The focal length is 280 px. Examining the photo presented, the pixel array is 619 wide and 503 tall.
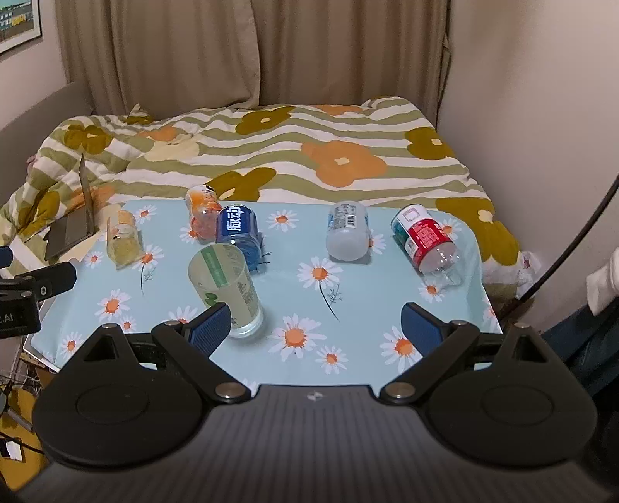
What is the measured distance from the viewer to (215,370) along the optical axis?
2.51 inches

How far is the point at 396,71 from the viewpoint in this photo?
1.357 metres

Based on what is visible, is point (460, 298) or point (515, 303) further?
point (515, 303)

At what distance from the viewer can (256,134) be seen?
1.110 m

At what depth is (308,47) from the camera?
4.066 feet

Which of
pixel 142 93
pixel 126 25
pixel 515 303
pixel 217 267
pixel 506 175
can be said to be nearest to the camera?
pixel 217 267

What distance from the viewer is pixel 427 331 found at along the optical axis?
0.105 metres

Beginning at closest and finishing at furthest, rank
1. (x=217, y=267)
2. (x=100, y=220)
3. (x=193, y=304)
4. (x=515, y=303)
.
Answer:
(x=217, y=267)
(x=193, y=304)
(x=515, y=303)
(x=100, y=220)

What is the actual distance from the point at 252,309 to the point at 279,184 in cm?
54.8

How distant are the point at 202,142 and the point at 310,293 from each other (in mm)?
944

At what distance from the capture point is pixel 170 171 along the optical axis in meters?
0.938

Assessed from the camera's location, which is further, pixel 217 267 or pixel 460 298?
pixel 460 298

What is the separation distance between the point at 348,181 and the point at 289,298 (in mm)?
583

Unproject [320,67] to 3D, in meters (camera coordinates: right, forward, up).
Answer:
(0.035, 1.324, 0.888)

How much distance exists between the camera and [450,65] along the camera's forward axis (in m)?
1.112

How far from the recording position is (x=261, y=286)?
0.385 m

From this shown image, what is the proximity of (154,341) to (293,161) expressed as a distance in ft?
2.789

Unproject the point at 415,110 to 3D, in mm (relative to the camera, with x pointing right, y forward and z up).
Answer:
(468, 1180, 584)

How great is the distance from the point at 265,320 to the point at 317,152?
2.389 ft

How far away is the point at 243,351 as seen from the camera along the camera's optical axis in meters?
0.317

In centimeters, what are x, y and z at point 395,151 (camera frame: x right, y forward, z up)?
(30.1, 99.4, 31.7)

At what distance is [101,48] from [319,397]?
189.1 centimetres

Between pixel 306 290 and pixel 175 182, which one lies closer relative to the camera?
pixel 306 290
